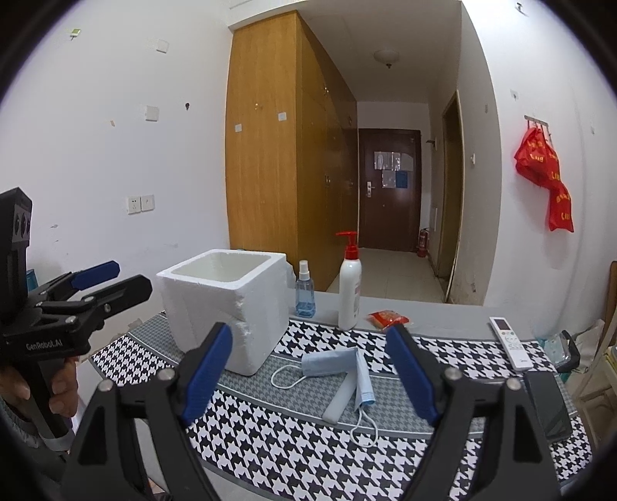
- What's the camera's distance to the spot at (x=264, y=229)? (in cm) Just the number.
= 166
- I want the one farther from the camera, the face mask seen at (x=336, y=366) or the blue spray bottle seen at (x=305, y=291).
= blue spray bottle
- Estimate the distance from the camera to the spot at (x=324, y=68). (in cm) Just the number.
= 173
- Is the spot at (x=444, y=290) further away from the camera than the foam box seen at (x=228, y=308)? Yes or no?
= yes
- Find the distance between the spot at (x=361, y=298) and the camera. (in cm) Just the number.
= 61
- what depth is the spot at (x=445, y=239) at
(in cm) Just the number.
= 248
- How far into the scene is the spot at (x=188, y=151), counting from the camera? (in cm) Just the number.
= 125
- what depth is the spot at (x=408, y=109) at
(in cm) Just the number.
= 304
